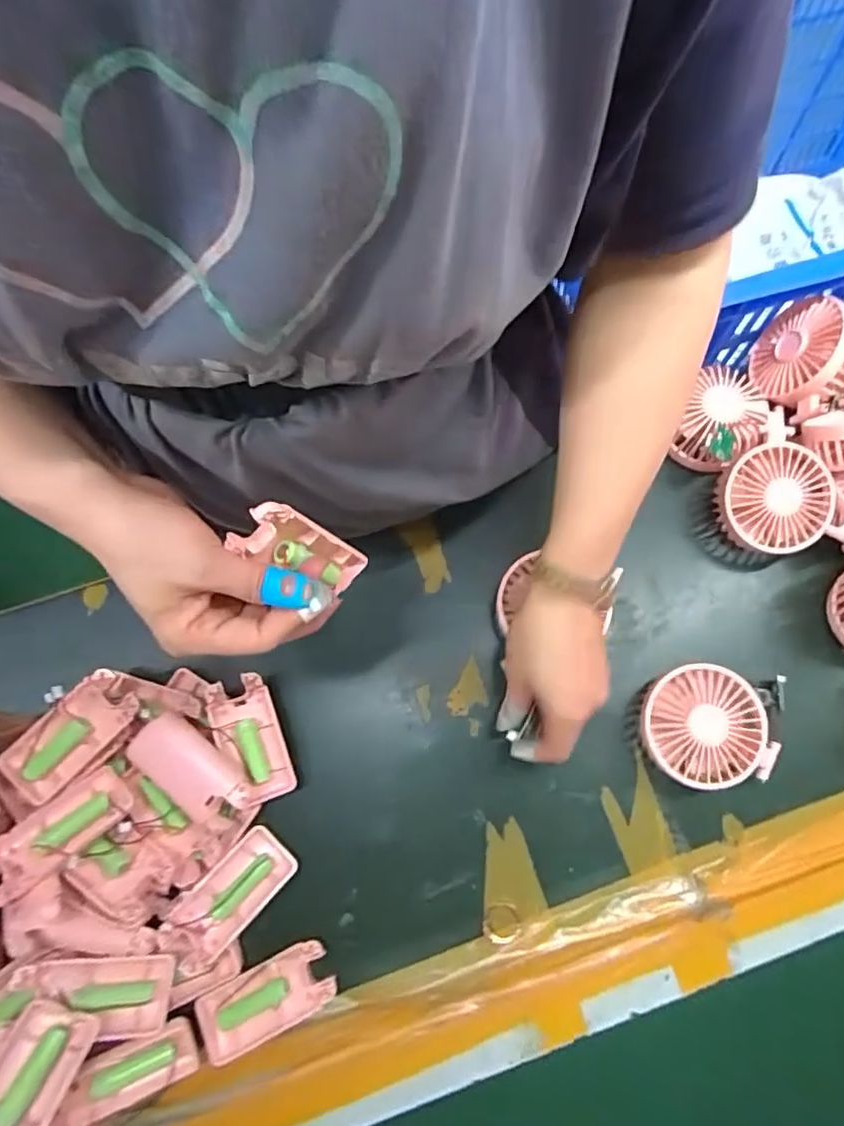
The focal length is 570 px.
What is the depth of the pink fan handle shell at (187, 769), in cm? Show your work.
Endpoints: (148, 720), (245, 810)
Real size ≈ 9.7 cm
Size in the image = √((245 − 148)² + (810 − 720)²) = 132 px
Depth = focal length × real size ÷ size in the image = 570 × 9.7 ÷ 132 = 41.9 cm
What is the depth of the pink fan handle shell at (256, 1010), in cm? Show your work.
Endpoints: (203, 1048), (332, 977)
Real size ≈ 10.7 cm
Size in the image = √((332 − 203)² + (1048 − 977)²) = 147 px
Depth = focal length × real size ÷ size in the image = 570 × 10.7 ÷ 147 = 41.5 cm
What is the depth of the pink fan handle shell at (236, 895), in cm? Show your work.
Endpoints: (161, 948), (274, 835)
Real size ≈ 11.9 cm
Size in the image = √((274 − 161)² + (948 − 835)²) = 160 px
Depth = focal length × real size ÷ size in the image = 570 × 11.9 ÷ 160 = 42.4 cm
